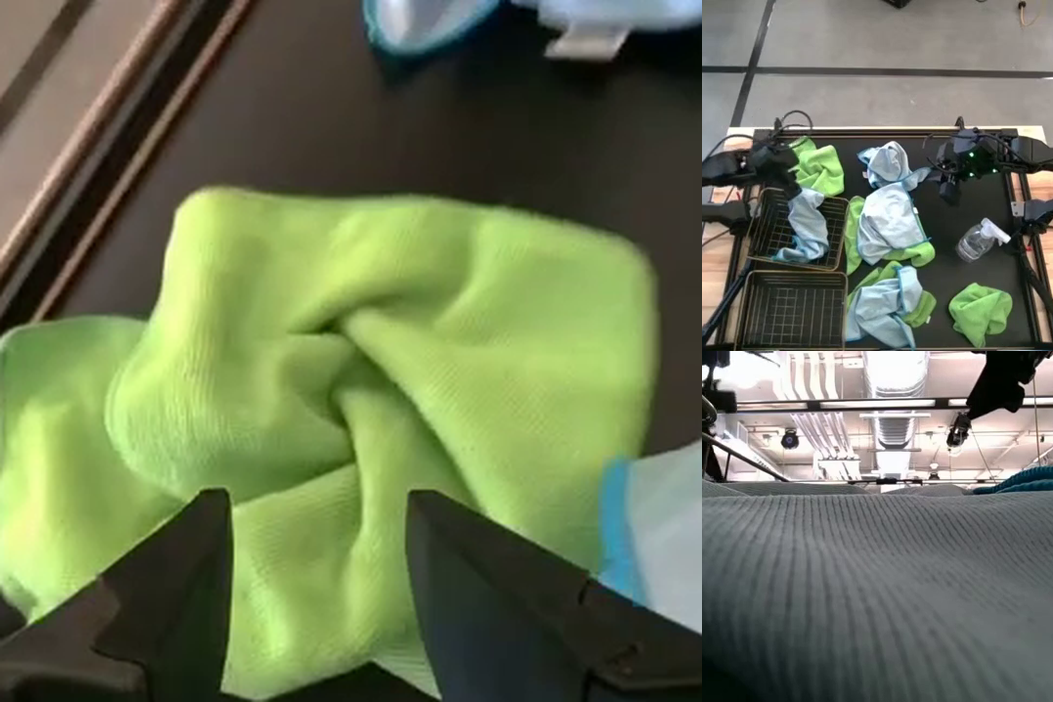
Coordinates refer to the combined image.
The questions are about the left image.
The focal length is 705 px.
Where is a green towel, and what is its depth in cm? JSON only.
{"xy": [402, 371], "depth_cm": 23.7}
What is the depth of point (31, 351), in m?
0.306
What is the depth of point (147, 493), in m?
0.280
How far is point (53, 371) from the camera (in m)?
0.310
